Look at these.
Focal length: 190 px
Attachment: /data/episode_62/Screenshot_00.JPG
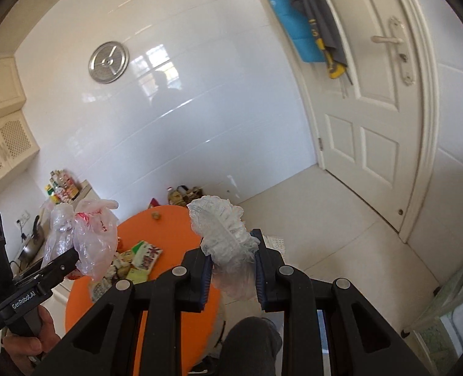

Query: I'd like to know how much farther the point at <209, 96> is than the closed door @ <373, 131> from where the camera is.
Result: 35.8cm
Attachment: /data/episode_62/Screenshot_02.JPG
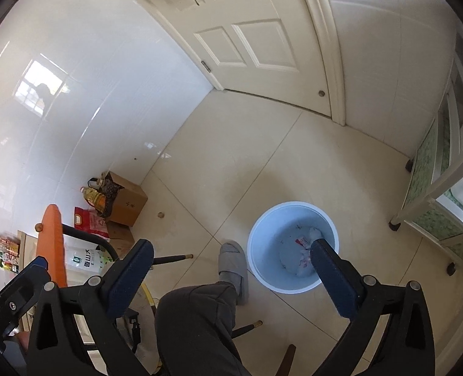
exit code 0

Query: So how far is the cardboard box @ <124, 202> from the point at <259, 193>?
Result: 76.6cm
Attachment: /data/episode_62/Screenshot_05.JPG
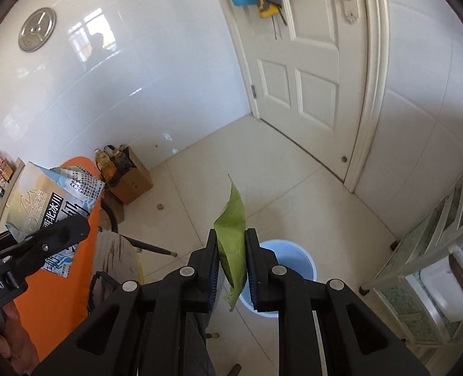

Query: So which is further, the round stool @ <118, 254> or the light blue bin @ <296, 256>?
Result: the light blue bin
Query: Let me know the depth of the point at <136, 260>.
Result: 38.0cm
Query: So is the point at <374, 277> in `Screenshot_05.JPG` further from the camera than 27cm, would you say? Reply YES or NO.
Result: YES
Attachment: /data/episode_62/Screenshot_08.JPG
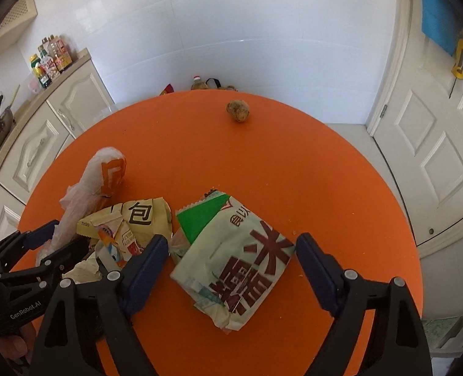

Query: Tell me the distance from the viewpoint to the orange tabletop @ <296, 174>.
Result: 13.9cm
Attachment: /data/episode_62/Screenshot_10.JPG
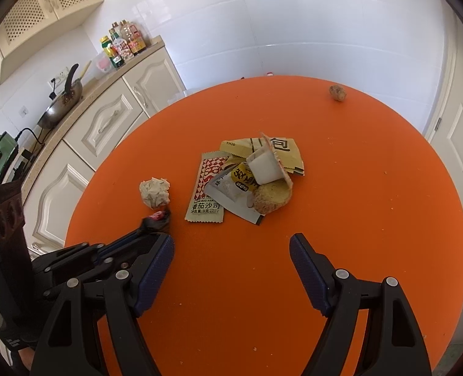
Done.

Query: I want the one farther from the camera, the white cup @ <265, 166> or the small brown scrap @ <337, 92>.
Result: the small brown scrap
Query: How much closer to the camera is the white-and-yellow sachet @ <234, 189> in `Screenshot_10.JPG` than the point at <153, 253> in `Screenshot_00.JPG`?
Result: 19.2cm
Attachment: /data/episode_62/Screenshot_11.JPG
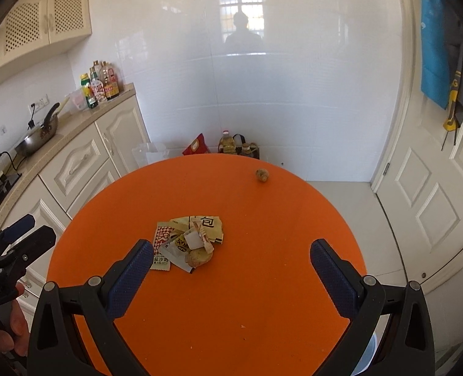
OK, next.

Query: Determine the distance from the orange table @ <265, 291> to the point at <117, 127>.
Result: 98.5cm
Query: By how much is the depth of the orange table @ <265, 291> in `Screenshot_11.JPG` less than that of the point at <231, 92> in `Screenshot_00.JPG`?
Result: 80.8cm
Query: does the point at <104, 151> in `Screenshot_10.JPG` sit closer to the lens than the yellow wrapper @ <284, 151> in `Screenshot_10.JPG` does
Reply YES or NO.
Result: NO
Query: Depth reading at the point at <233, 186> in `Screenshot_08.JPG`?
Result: 14.0cm
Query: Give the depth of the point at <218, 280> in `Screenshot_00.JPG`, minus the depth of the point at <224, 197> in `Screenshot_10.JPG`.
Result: -5.2cm
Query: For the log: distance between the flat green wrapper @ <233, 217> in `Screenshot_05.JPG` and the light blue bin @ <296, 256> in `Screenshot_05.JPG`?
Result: 52.6cm
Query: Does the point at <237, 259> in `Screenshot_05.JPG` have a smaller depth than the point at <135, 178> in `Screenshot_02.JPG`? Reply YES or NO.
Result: YES
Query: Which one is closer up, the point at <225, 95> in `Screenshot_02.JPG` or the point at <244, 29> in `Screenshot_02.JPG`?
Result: the point at <244, 29> in `Screenshot_02.JPG`
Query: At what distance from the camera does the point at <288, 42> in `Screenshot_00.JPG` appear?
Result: 81.1cm
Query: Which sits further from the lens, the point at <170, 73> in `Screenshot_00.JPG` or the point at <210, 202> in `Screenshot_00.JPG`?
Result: the point at <170, 73> in `Screenshot_00.JPG`
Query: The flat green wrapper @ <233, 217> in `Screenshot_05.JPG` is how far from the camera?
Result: 12.1cm
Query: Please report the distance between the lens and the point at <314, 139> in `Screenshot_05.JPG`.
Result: 86.8cm
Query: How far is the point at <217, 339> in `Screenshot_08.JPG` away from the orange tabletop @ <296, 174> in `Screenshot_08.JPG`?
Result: 12.8cm
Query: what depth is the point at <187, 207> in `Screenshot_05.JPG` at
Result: 97.9cm
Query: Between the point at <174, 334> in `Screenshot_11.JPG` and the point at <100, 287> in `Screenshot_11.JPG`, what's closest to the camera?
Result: the point at <100, 287> in `Screenshot_11.JPG`
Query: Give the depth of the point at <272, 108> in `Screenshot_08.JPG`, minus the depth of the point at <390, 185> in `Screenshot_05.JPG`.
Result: -33.9cm
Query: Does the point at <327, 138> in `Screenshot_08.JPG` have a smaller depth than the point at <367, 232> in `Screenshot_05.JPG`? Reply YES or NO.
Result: YES
